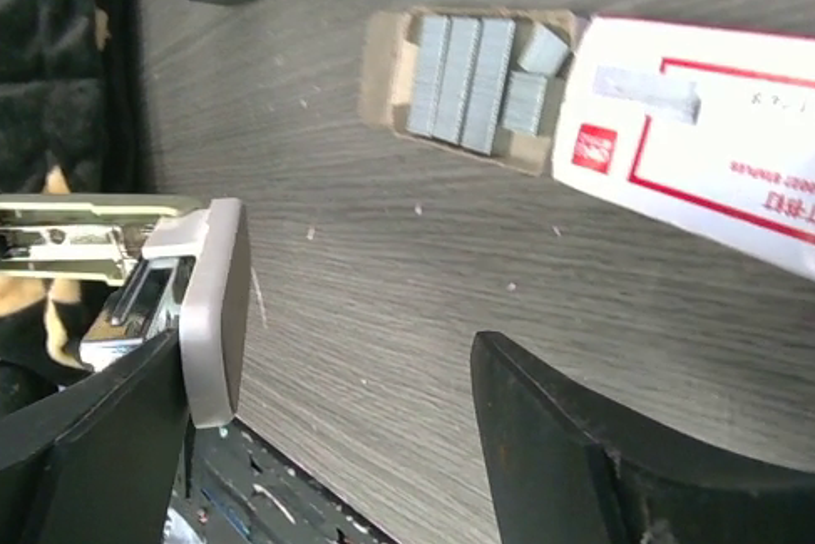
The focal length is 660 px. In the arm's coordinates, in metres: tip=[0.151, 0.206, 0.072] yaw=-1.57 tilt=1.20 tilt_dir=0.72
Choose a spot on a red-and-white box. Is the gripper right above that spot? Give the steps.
Red-and-white box: pixel (738, 138)
Spot straight below the gripper: (539, 318)
Error right in the image ≈ 0.059 m
Error up in the image ≈ 0.044 m
Image right, in the arm's axes = (cos(yaw), sin(yaw)) = (cos(-1.57), sin(-1.57)) = (0.001, -1.000)
Image up, in the arm's axes = (-sin(yaw), cos(yaw)) = (1.000, 0.001)
Move = error right × image right + error up × image up = 0.059 × (0.001, -1.000) + 0.044 × (1.000, 0.001) = (0.044, -0.059) m
New position = tip + move = (0.151, 0.206) + (0.044, -0.059) = (0.195, 0.147) m
Distance to move = √(0.044² + (-0.059)²) = 0.074 m
Lined up (within 0.02 m)? 0.074 ≥ 0.02, so no
